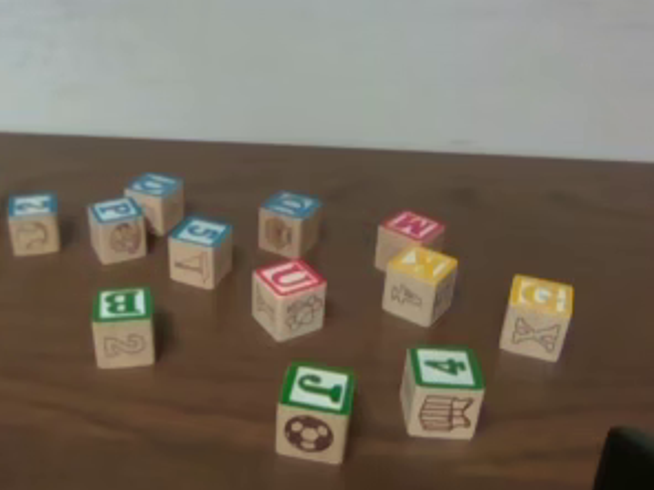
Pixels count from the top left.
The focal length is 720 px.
> which is nearer, point (484, 18) or point (370, 290)
a: point (484, 18)
b: point (370, 290)
b: point (370, 290)
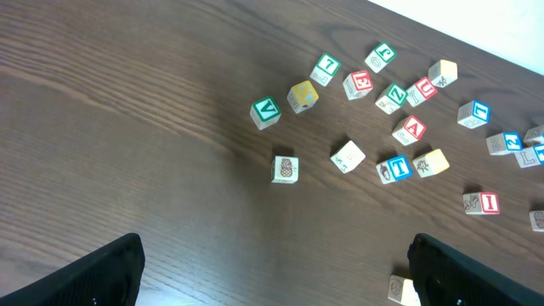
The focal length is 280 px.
> which is nearer, point (250, 47) or point (220, 202)
a: point (250, 47)
b: point (220, 202)
b: point (220, 202)
